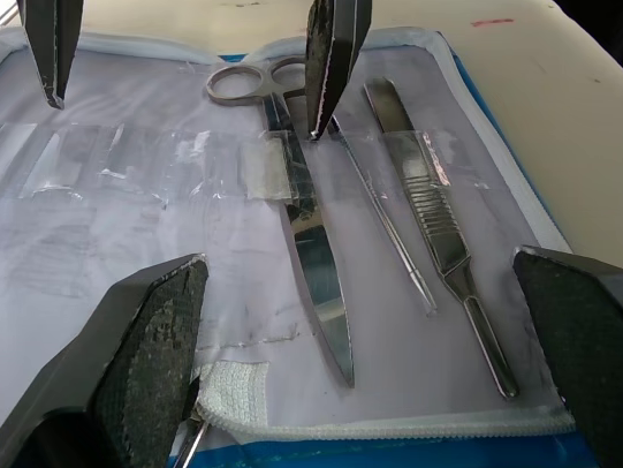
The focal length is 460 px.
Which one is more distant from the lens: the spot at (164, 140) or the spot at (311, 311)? The spot at (164, 140).
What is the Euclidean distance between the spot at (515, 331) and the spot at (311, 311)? 43 millimeters.
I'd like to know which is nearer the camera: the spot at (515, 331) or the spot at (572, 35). The spot at (515, 331).
